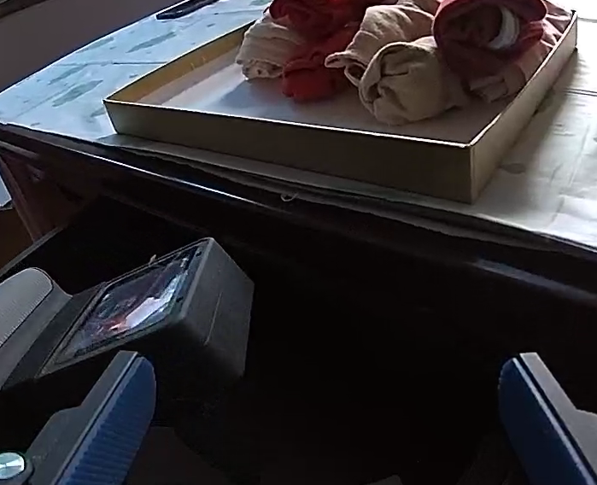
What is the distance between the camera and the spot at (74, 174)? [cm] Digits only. 45.7
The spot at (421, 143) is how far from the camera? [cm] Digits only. 23.3
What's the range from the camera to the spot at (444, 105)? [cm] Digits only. 30.3
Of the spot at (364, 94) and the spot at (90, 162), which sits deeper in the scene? spot at (90, 162)
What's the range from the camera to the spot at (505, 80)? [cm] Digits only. 28.7
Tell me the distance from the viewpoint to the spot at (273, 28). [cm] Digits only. 40.8
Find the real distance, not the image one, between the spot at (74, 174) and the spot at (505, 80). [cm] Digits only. 37.6
